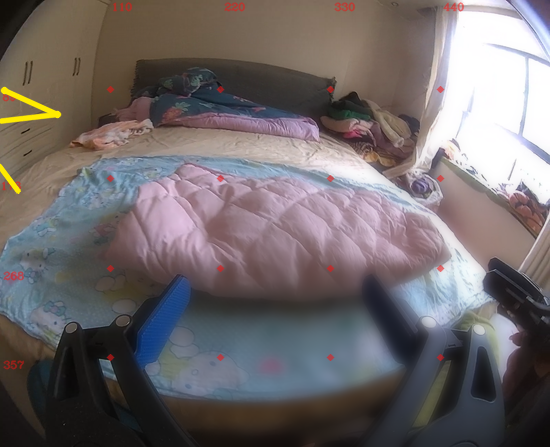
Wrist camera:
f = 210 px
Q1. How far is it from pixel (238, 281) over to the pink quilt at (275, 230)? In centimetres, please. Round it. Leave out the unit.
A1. 8

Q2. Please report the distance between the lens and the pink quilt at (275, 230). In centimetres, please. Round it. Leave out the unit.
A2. 26

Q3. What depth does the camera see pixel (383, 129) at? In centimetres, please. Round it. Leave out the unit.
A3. 162

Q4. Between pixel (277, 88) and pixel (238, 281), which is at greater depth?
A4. pixel (277, 88)

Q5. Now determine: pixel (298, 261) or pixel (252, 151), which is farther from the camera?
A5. pixel (252, 151)

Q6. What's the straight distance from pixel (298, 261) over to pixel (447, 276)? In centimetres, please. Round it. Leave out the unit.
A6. 44

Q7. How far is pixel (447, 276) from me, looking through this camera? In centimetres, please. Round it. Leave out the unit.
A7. 38

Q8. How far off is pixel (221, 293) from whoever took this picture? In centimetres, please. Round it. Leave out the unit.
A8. 22

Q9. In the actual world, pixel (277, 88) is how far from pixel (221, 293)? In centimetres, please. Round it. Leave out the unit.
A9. 211

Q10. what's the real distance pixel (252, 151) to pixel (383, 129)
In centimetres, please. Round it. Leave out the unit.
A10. 140

